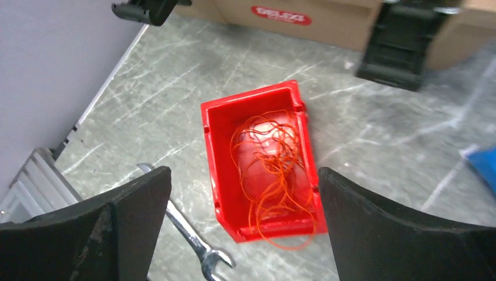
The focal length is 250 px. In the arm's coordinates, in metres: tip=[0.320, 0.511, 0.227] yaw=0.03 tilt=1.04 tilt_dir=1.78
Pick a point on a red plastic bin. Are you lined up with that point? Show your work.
Red plastic bin: pixel (226, 111)
Spot straight below the gripper: (294, 174)
Error right in the picture ≈ -0.077 m
Error up in the picture ≈ 0.079 m
Picture right, in the arm's axes = (cos(yaw), sin(yaw)) = (cos(0.03), sin(0.03)) = (1.000, 0.030)
Picture up, in the arm's axes = (-sin(yaw), cos(yaw)) = (-0.030, 1.000)
Move = error right · picture right + error up · picture up = -0.077 · (1.000, 0.030) + 0.079 · (-0.030, 1.000) = (-0.079, 0.077) m
Goal = tip + move = (0.320, 0.511) + (-0.079, 0.077) = (0.241, 0.588) m
Distance to move = √((-0.079)² + 0.077²) = 0.110 m
Lined up (within 0.02 m)? 0.110 ≥ 0.02, so no
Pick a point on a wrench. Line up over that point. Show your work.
Wrench: pixel (210, 254)
Spot straight below the gripper: (294, 174)
Error right in the picture ≈ -0.124 m
Error up in the picture ≈ -0.115 m
Picture right, in the arm's axes = (cos(yaw), sin(yaw)) = (cos(0.03), sin(0.03)) = (1.000, 0.030)
Picture up, in the arm's axes = (-sin(yaw), cos(yaw)) = (-0.030, 1.000)
Move = error right · picture right + error up · picture up = -0.124 · (1.000, 0.030) + (-0.115) · (-0.030, 1.000) = (-0.121, -0.119) m
Goal = tip + move = (0.320, 0.511) + (-0.121, -0.119) = (0.199, 0.392) m
Distance to move = √((-0.121)² + (-0.119)²) = 0.170 m
Lined up before the move (within 0.02 m)? 0.170 ≥ 0.02, so no
